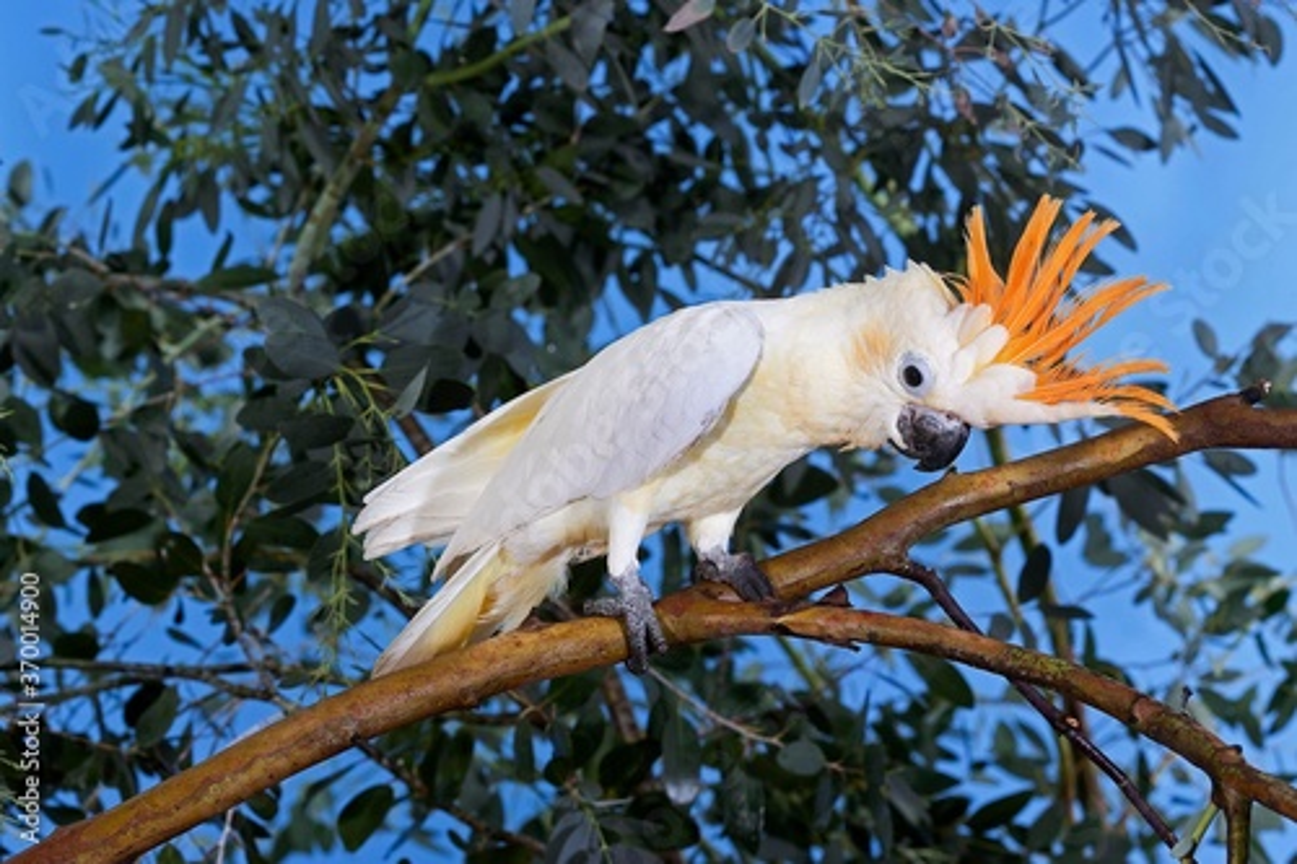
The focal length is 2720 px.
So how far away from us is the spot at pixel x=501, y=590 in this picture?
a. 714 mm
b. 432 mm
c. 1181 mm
c.
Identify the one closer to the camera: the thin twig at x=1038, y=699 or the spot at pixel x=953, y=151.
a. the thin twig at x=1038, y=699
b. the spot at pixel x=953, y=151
a.
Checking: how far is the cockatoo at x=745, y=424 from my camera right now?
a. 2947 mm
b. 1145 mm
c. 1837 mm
b.
